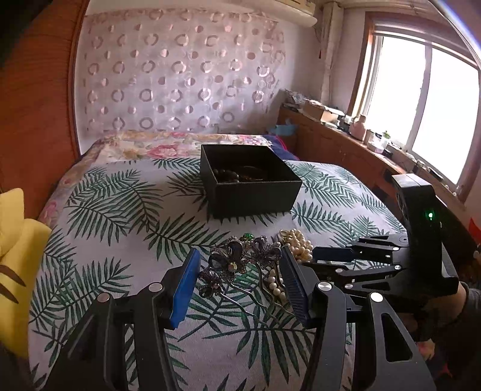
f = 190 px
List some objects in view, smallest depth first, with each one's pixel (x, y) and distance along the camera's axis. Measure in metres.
1. floral bedspread: [117, 231], 0.198 m
2. pearl bead necklace: [301, 248], 0.211 m
3. black square box: [278, 193], 0.254 m
4. floral bedspread: [126, 145], 0.991 m
5. cardboard box: [314, 109], 1.603 m

